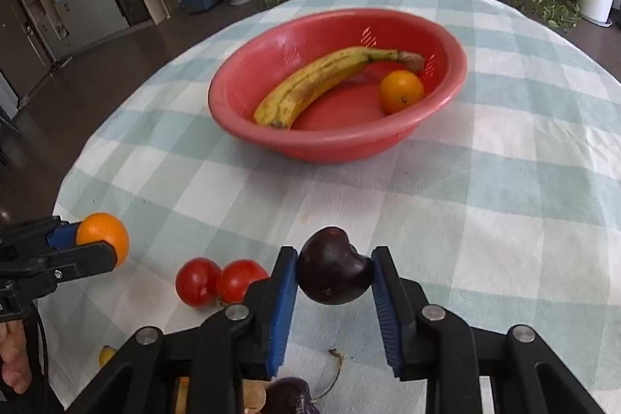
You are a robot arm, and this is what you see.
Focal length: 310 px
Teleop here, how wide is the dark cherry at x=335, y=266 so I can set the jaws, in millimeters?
about 30 mm
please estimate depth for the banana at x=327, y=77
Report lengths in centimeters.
about 25.7 cm
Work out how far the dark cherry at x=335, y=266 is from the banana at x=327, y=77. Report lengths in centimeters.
about 19.2 cm
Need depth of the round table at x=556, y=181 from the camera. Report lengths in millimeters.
about 175 mm
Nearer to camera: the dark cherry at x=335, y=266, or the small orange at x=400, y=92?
the dark cherry
